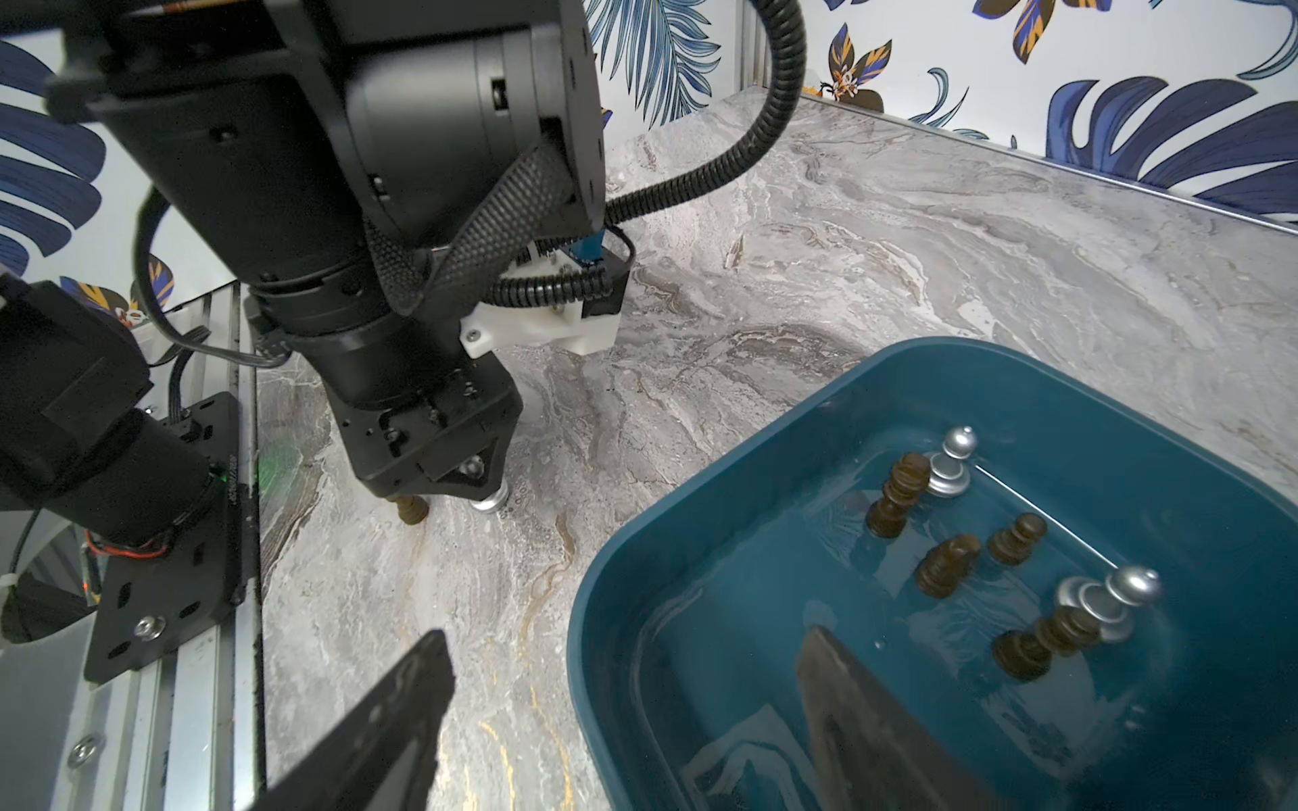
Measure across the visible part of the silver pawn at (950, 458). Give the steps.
True size ≈ 3.6 cm
Opposite edges: (944, 497), (956, 427)
Size in pixels = √((956 − 944)² + (497 − 427)²) = 71 px
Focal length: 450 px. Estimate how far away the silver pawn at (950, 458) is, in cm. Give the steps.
Distance from the camera = focal length × true size / size in pixels = 450 × 3.6 / 71 = 22.8 cm
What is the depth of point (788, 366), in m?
0.318
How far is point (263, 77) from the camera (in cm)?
10.6
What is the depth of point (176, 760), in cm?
21.5
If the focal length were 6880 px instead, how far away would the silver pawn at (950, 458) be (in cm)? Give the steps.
Distance from the camera = focal length × true size / size in pixels = 6880 × 3.6 / 71 = 348.8 cm
